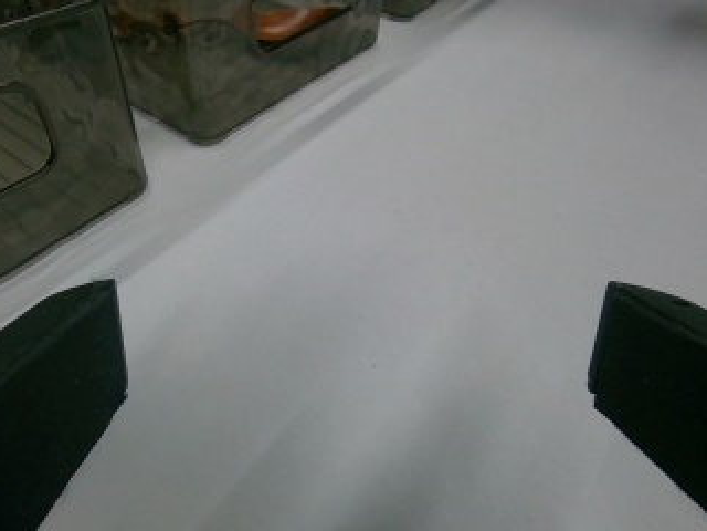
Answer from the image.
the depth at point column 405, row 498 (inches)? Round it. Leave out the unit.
5

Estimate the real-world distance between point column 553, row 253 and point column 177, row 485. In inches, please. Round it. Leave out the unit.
6

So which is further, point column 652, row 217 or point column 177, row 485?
point column 652, row 217

